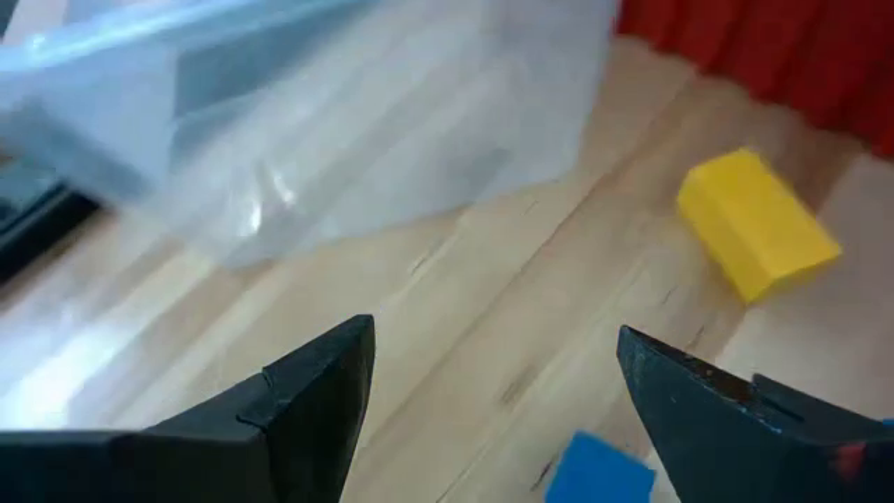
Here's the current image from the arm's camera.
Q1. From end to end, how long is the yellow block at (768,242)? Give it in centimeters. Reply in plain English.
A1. A ruler laid along the yellow block at (768,242) would read about 6.1 centimetres.

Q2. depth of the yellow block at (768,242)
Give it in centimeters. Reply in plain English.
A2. Looking through the camera, the yellow block at (768,242) is about 18.6 centimetres away.

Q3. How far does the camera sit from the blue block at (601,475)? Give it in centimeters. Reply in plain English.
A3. The distance from the camera to the blue block at (601,475) comes out to 15.8 centimetres.

